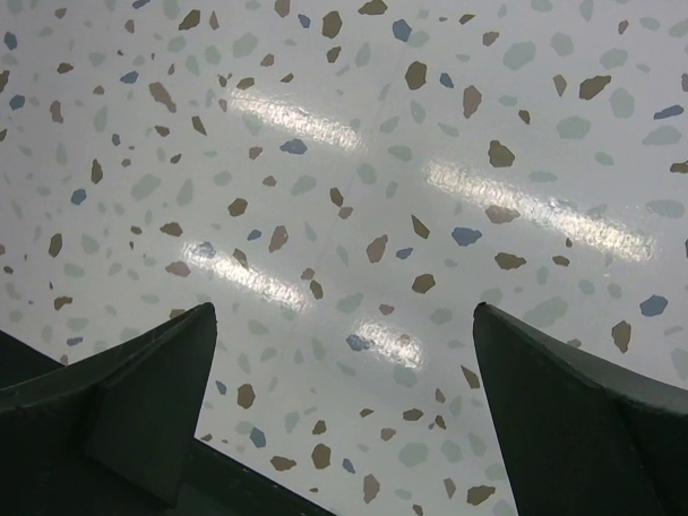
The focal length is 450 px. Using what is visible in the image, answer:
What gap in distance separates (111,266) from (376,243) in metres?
0.213

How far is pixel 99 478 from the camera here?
8.0 cm

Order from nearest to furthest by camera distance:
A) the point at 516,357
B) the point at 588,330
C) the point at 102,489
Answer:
the point at 102,489
the point at 516,357
the point at 588,330

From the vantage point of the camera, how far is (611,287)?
0.899ft

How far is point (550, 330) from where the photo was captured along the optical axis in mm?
282

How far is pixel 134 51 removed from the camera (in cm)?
34.5

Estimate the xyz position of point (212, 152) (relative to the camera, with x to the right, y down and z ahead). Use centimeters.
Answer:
(-9.8, -7.9, 33.2)

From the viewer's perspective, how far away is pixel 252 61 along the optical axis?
323 millimetres

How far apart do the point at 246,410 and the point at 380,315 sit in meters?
0.125

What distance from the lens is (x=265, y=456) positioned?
1.074ft

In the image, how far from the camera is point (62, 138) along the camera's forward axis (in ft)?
1.185

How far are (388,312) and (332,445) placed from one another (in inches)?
4.10

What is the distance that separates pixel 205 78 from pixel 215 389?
0.766ft

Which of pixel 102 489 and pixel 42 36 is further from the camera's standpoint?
pixel 42 36

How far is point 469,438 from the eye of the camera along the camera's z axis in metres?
0.295

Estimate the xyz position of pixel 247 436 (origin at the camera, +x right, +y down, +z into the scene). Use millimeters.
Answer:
(-72, 133, 330)

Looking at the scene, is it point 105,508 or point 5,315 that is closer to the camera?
point 105,508

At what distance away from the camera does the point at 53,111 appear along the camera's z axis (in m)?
0.363

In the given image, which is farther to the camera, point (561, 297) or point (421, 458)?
point (421, 458)

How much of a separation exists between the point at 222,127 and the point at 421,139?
0.146 metres

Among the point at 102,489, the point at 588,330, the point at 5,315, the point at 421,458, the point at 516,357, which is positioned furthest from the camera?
the point at 5,315

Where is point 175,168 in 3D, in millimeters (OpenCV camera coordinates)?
(-128, -68, 339)
